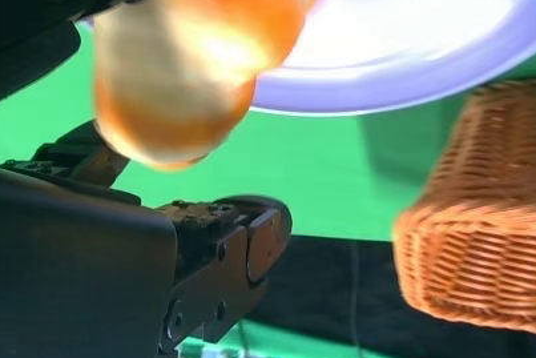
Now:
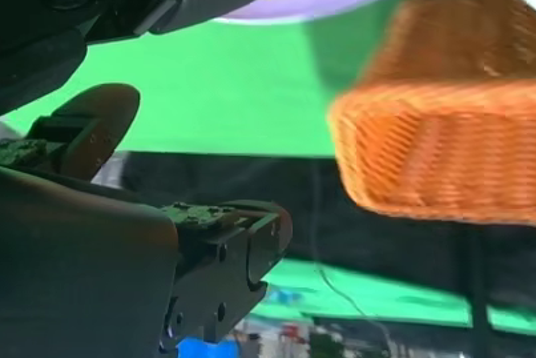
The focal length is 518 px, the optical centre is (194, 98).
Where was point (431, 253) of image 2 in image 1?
[485, 345]
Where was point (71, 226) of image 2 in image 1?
on the gripper
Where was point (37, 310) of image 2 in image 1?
on the gripper
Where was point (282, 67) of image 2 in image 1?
[332, 155]
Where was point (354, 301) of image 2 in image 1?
out of view
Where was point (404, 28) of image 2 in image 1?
[476, 128]
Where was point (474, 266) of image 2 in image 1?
out of view
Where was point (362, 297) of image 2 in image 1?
out of view
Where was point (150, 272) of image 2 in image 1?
on the gripper
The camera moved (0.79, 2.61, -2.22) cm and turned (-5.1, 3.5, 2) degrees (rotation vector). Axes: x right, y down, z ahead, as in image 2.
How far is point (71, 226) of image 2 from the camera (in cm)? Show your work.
In image 1: it moves with the camera, so can't triangulate
Estimated depth ≈ 6.7 cm
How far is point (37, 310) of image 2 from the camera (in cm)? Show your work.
In image 1: it moves with the camera, so can't triangulate
Estimated depth ≈ 6.2 cm
